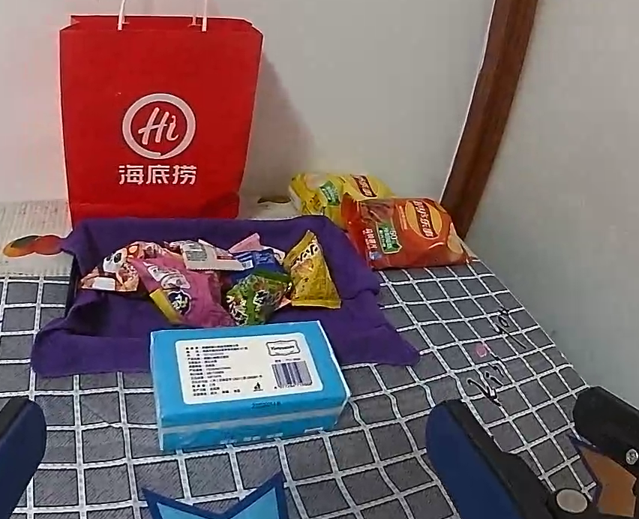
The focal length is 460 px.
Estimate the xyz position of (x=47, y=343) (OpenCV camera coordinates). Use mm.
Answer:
(-240, 75, 356)

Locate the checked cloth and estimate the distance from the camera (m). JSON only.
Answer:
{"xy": [394, 471], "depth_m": 0.380}

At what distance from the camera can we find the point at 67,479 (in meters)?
0.287

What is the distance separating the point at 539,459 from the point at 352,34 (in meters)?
0.608

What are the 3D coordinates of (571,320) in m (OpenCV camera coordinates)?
(0.430, 0.097, 0.690)

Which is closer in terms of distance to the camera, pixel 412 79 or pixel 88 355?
pixel 88 355

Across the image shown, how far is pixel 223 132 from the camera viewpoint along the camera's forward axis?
1.710ft

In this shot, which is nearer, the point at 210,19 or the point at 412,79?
the point at 210,19

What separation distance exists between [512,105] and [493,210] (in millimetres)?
203

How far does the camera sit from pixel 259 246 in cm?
54.9

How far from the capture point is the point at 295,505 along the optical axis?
1.075 ft

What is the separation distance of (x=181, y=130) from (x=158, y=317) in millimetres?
216

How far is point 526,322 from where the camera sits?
607 millimetres

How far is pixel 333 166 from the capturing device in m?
0.767

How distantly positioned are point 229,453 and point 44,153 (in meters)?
0.480

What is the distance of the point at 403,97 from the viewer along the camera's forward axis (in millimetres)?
739

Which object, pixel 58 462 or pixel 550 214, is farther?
pixel 550 214

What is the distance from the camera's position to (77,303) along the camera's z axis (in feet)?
1.333
